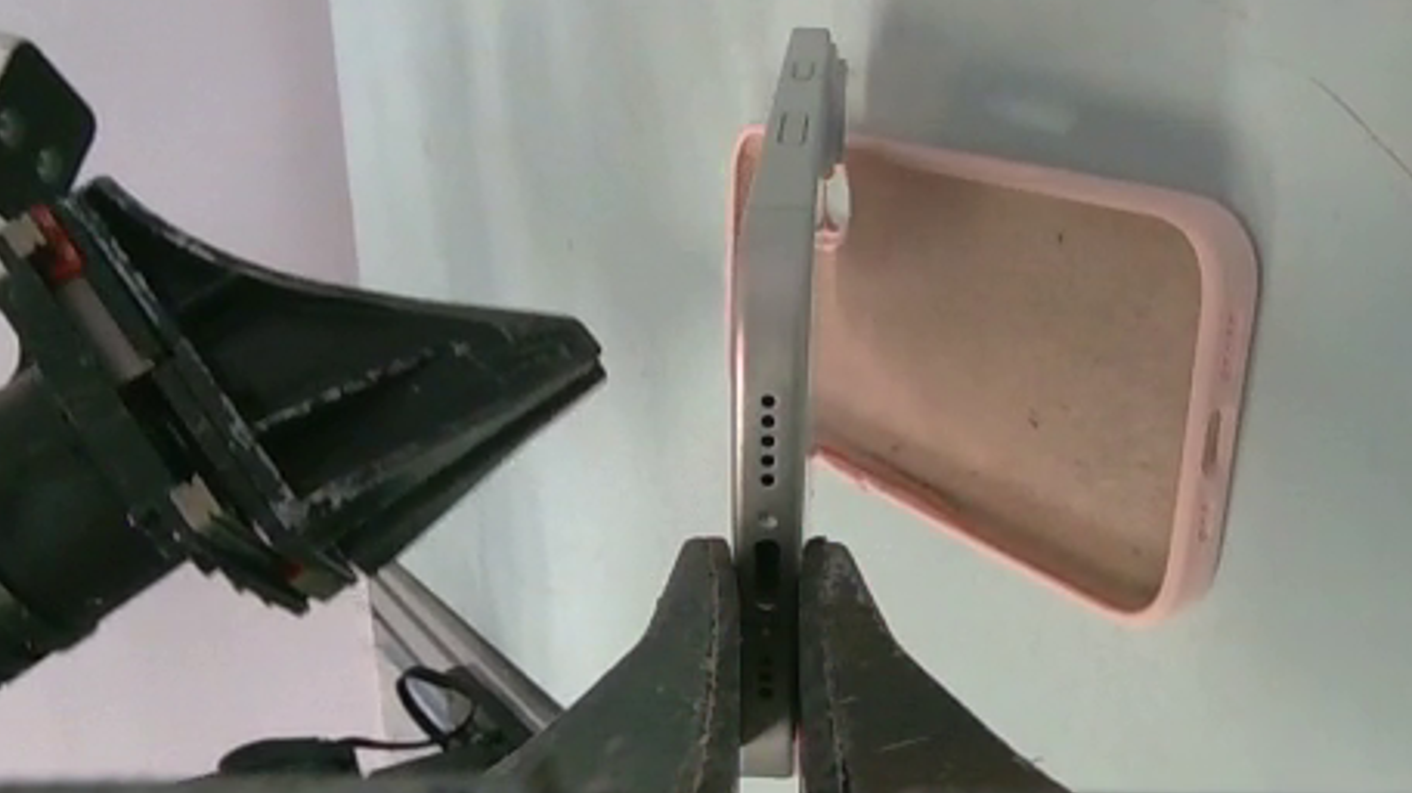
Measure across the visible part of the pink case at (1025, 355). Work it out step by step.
Real span ≈ 7.7 cm
Edge pixels: (993, 552), (1057, 170)
Span in pixels = √((1057 - 993)² + (552 - 170)²) = 387 px
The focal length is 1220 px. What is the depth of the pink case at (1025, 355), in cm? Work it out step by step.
Depth = focal length × real span / span in pixels = 1220 × 7.7 / 387 = 24.3 cm
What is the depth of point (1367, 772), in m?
0.189
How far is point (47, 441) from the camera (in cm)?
26.1
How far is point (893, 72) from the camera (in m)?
0.269
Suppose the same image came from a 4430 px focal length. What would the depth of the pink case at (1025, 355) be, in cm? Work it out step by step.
Depth = focal length × real span / span in pixels = 4430 × 7.7 / 387 = 88.1 cm
